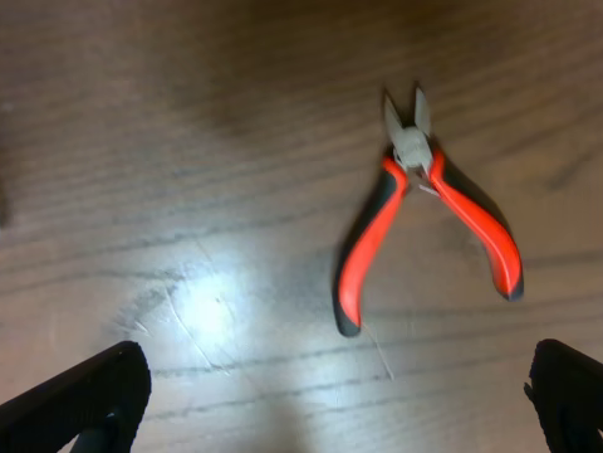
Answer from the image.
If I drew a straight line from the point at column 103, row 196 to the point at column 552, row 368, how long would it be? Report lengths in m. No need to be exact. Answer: roughly 0.17 metres
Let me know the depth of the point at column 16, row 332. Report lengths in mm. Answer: roughly 192 millimetres
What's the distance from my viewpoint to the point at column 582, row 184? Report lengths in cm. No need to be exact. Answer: roughly 18 centimetres
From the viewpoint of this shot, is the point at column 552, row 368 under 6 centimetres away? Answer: nope
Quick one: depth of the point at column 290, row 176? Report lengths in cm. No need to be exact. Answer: roughly 17 centimetres
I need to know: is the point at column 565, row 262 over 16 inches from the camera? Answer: nope
